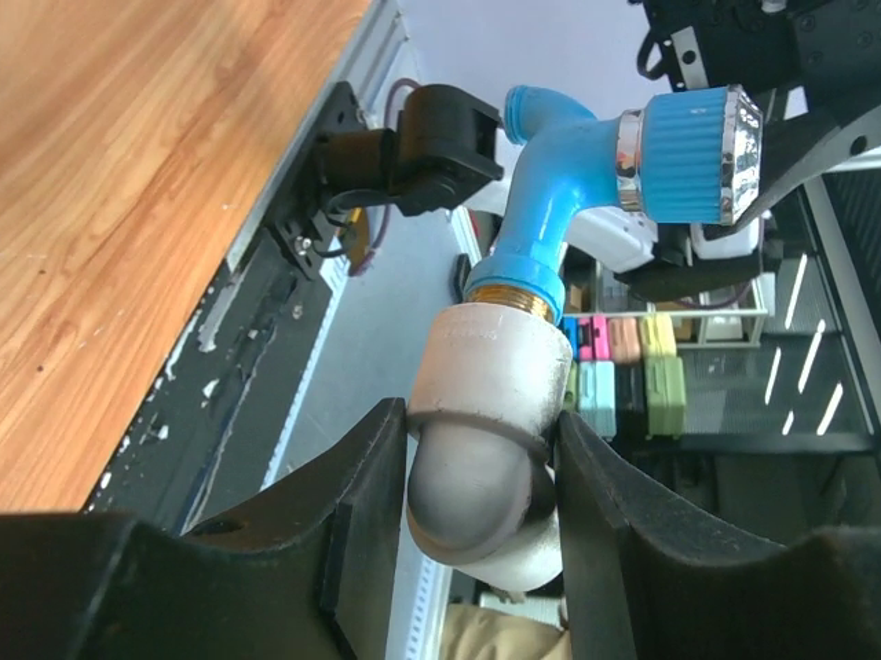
1. Determine the physical width of the ribbed blue knob. (in centimeters)
roughly 3.1 cm
2. What distance is the white fitting located at [494, 370] from the camera at? (in centimeters)
roughly 14.1 cm
